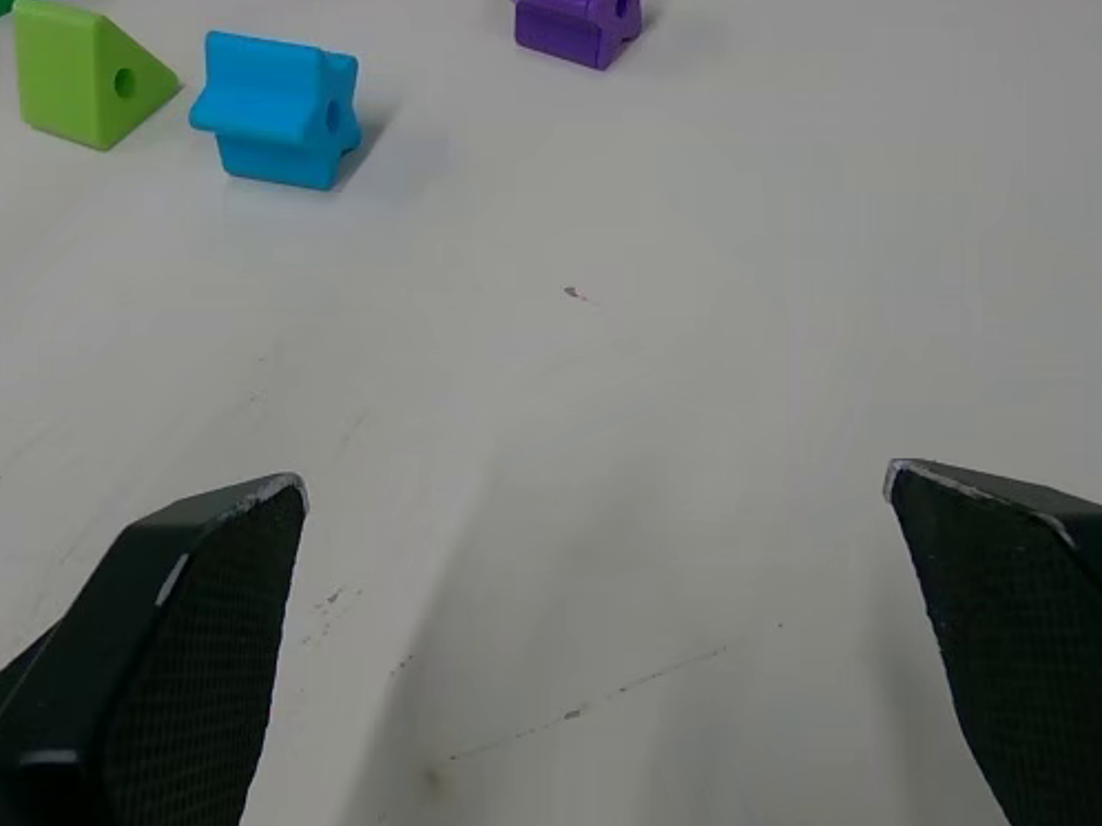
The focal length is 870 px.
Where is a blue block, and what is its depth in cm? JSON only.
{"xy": [277, 107], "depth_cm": 19.6}
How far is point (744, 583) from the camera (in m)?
0.144
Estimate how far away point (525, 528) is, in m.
0.153
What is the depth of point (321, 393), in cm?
17.3
